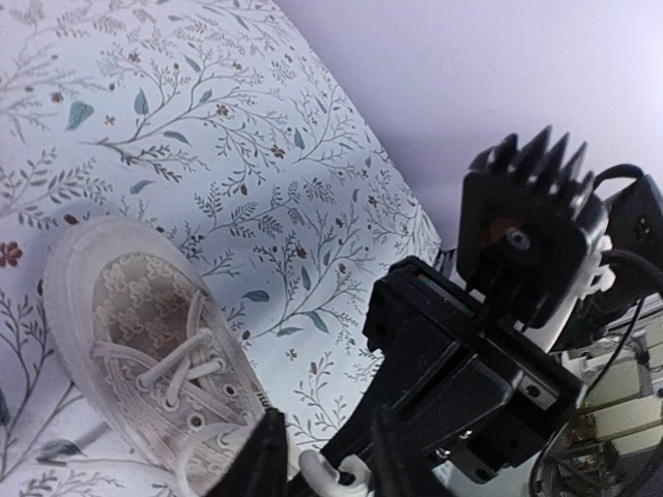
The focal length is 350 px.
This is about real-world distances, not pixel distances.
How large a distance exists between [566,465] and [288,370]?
3.777m

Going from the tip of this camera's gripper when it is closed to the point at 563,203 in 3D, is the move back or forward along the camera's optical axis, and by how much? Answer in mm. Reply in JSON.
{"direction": "back", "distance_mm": 31}

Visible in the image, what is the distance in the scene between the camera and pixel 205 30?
0.360 metres

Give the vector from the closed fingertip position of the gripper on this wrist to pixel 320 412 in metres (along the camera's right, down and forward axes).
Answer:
(-0.007, 0.089, 0.179)

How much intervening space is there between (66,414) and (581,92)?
71.3 cm

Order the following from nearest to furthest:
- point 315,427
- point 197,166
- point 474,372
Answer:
point 474,372, point 315,427, point 197,166

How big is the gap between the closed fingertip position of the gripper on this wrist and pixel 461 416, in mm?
43

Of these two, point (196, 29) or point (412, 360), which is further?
point (196, 29)

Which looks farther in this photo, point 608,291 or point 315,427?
point 315,427

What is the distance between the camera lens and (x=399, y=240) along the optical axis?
48.9cm

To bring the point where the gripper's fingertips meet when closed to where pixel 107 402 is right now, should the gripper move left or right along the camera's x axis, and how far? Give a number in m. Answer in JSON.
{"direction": "left", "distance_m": 0.104}

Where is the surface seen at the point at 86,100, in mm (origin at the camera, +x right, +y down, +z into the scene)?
(-190, -112, 217)

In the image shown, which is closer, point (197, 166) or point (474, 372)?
point (474, 372)

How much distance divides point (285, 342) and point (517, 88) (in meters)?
0.519

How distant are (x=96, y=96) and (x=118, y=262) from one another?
0.548ft

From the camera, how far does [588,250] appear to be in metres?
0.062

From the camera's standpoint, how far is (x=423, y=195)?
2.081 feet

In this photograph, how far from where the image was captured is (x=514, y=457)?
11.8cm

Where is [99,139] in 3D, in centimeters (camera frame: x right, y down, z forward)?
(-17.1, -7.8, 21.9)

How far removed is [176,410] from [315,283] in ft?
0.661

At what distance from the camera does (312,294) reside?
323mm

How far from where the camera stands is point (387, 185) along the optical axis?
0.535 m

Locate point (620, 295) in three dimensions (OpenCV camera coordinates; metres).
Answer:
(0.139, 0.025, 0.128)

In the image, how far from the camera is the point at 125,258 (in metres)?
0.159

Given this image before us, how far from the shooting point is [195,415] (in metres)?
0.147

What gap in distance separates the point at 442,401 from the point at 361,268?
29.3 cm

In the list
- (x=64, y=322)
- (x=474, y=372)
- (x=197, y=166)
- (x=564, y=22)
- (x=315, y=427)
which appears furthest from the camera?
(x=564, y=22)
